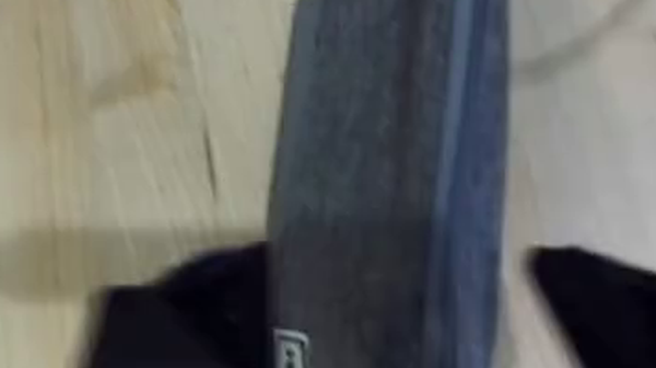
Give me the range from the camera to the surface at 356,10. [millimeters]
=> ~254 mm
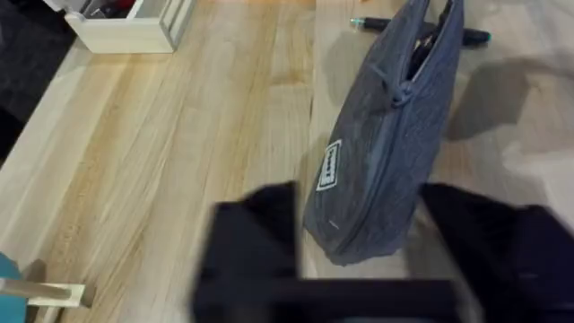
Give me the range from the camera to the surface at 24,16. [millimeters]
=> ~2072 mm
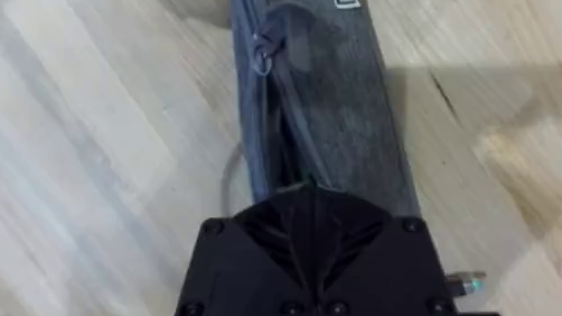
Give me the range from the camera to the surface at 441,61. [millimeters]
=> ~252 mm
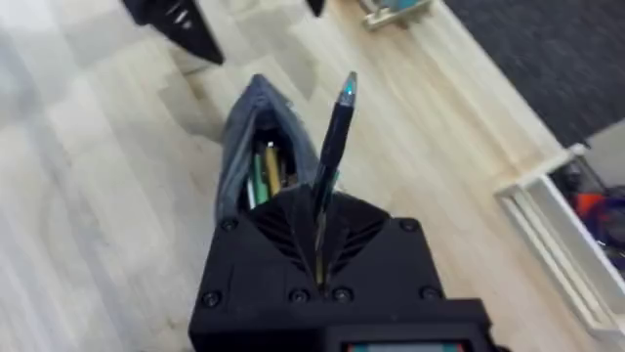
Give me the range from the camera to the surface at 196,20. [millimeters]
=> ~245 mm
